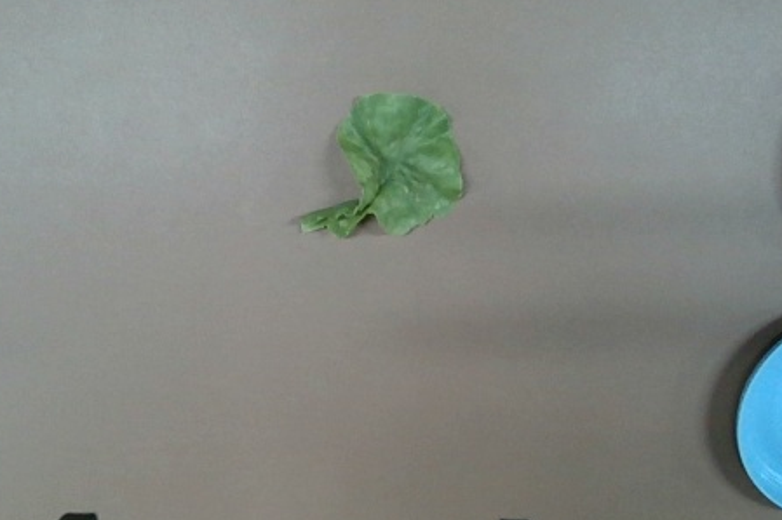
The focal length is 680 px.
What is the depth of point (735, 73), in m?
0.536
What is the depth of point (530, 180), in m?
0.556
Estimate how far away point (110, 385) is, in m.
0.596
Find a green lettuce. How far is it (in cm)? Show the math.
Pixel: (392, 169)
Endpoints: (382, 93), (382, 228)
Apparent span = 228 − 93 = 135 px
Physical span ≈ 10.7 cm
Distance from the camera = focal length × physical span ÷ apparent span = 680 × 10.7 ÷ 135 = 53.9 cm
